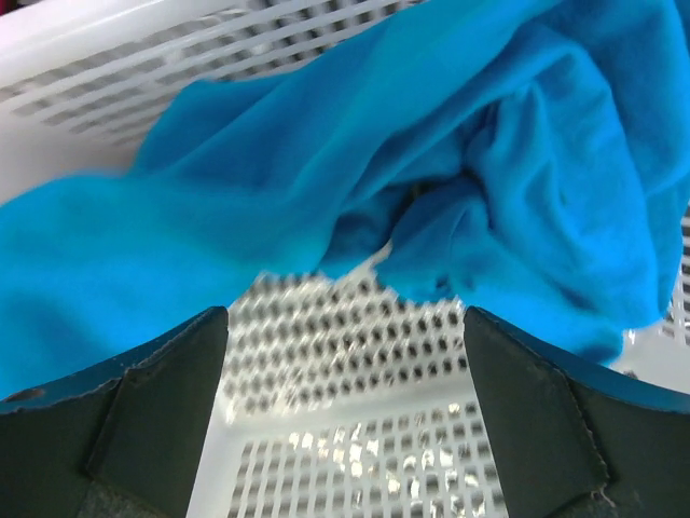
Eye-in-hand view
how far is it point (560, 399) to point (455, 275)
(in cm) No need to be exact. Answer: about 11 centimetres
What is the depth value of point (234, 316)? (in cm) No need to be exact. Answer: about 26 centimetres
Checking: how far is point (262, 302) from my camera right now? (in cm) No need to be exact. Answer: about 26 centimetres
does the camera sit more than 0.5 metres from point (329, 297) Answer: no
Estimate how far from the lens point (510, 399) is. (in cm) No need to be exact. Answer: about 11 centimetres
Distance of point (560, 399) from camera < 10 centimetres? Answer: yes
